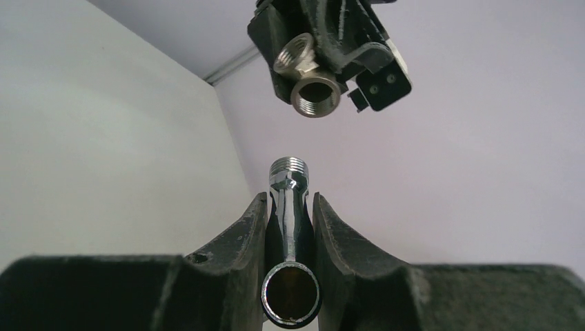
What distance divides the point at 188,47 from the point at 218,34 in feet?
0.306

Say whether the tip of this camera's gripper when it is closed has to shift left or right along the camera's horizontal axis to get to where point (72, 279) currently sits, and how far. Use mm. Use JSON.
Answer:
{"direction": "left", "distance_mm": 23}

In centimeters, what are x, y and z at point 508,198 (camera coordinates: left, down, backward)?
(-46.6, 7.1, -64.2)

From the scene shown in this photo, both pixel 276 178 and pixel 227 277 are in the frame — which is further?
pixel 276 178

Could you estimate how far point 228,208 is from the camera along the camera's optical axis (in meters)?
0.683

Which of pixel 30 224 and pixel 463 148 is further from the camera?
pixel 463 148

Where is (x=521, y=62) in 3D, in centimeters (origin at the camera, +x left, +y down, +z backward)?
(-52.4, -23.9, -67.9)

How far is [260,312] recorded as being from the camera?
9.8cm

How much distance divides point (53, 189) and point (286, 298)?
1.254 ft

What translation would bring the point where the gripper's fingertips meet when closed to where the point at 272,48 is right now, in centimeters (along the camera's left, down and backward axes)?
(1.1, -8.5, -2.4)

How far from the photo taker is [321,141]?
82.6 centimetres

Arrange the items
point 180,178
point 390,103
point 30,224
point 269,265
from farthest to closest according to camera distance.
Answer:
point 180,178 > point 30,224 > point 390,103 > point 269,265

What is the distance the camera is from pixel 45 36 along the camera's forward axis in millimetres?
447

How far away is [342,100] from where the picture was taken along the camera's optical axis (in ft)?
2.706

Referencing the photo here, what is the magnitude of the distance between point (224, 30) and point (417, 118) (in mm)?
586

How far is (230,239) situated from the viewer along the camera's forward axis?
89mm

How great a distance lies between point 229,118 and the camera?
939 millimetres

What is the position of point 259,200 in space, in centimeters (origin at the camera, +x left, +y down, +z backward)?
(1.6, 1.5, -13.2)

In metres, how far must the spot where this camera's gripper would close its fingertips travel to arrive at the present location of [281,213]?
0.026

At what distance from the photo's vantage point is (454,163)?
0.693 m

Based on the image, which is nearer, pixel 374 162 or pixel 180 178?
pixel 180 178

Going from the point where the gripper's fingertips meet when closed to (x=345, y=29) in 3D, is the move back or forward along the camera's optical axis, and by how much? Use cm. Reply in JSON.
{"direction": "forward", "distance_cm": 4.6}

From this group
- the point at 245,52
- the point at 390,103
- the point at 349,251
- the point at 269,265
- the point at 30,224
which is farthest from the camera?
the point at 245,52

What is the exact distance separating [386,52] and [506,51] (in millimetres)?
660

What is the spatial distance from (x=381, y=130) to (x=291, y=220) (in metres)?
0.696

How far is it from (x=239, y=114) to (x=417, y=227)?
0.608 meters

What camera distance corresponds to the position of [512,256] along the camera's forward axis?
0.622 metres
